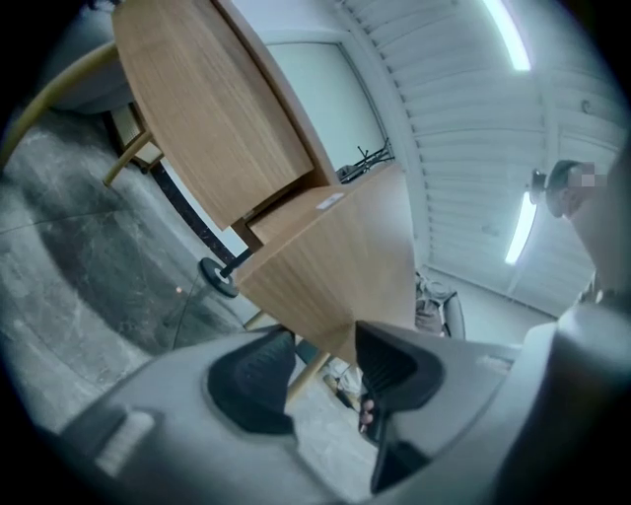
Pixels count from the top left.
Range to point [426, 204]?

229.1 cm

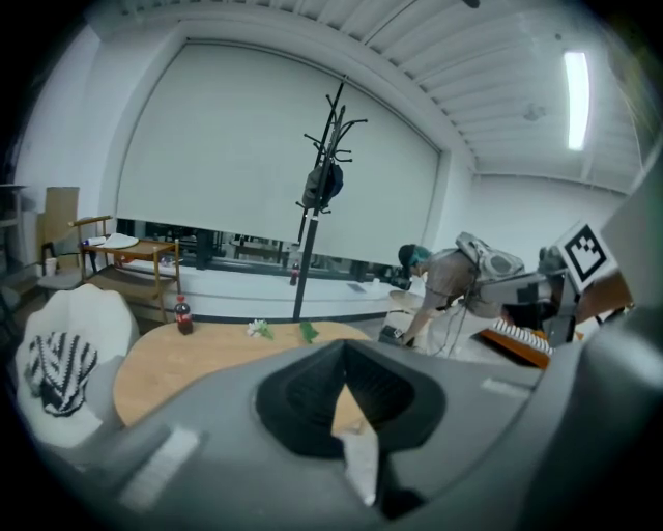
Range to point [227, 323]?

105.3 cm

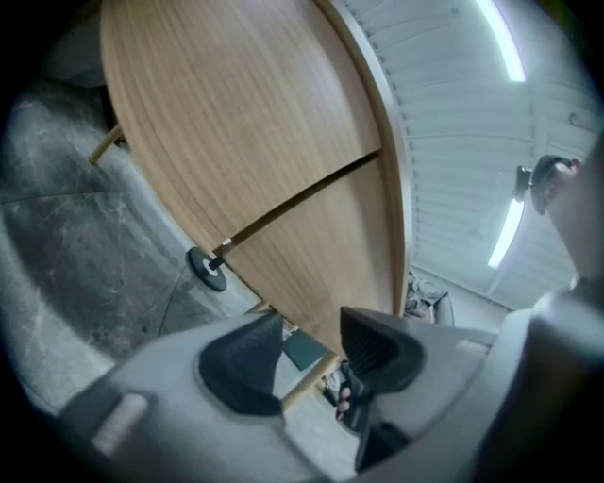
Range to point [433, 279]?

242.1 cm

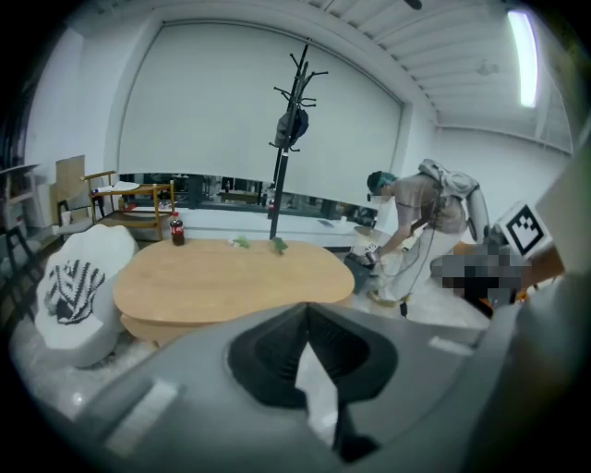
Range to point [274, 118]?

110.1 cm

